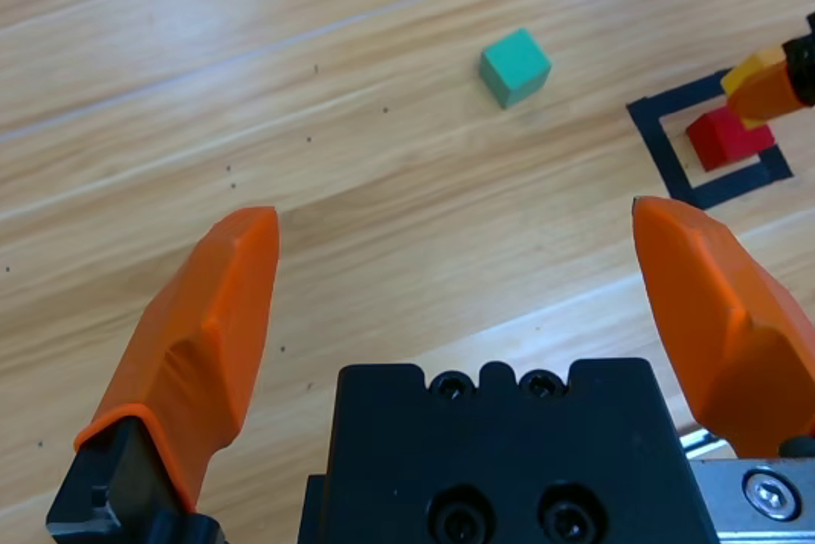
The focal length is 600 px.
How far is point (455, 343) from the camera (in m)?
0.45
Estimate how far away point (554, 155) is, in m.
0.49
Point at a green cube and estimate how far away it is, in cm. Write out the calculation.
Location: (516, 66)
Endpoints: (486, 86), (540, 49)
Span in the image = sqrt((540 - 486)^2 + (86 - 49)^2) = 65 px
Actual span: about 5.2 cm
Depth = focal length * actual span / span in the image = 600 * 5.2 / 65 = 48.0 cm
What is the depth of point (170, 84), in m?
0.51
